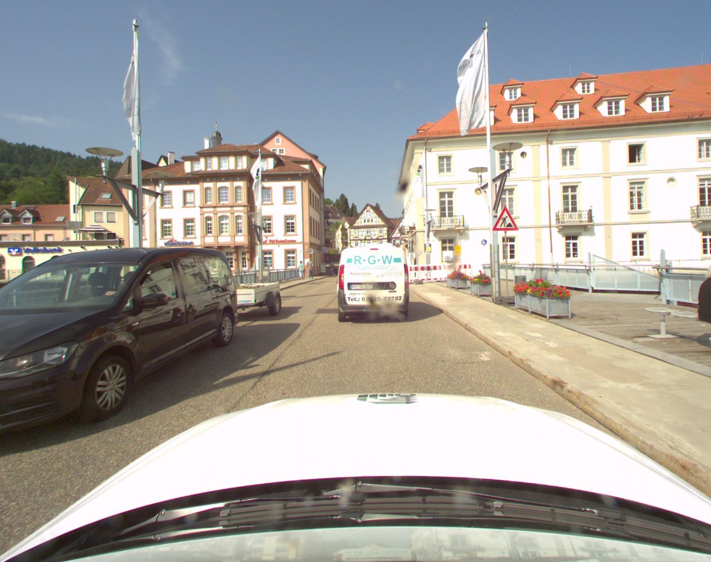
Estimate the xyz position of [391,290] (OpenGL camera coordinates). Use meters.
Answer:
(0.88, -0.20, -8.51)

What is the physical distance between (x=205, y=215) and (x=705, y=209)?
41.9 meters

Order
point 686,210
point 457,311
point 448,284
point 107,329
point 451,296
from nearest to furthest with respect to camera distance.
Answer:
point 107,329
point 457,311
point 451,296
point 448,284
point 686,210

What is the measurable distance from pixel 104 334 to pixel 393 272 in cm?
577

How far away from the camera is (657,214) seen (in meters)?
23.6

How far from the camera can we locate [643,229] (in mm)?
23876

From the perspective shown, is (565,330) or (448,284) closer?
(565,330)

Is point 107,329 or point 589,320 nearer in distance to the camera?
point 107,329

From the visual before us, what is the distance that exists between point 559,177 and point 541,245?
508cm

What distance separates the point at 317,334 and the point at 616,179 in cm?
2681

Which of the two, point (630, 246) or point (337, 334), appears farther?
point (630, 246)

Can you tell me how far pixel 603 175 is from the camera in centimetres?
2417

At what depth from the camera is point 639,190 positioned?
23950mm

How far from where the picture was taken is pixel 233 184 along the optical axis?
3680 centimetres

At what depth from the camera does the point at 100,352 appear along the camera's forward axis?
402cm

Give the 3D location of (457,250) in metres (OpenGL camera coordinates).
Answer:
(6.64, 1.95, -22.68)

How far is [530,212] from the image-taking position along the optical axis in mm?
25321

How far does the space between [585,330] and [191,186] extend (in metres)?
39.6

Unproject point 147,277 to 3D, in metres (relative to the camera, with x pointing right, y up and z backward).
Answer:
(-3.06, 0.06, -5.61)

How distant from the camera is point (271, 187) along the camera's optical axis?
37.4 meters

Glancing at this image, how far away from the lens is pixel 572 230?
2491cm

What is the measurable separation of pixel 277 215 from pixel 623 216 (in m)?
30.3

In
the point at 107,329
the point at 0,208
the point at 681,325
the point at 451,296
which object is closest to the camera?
the point at 107,329
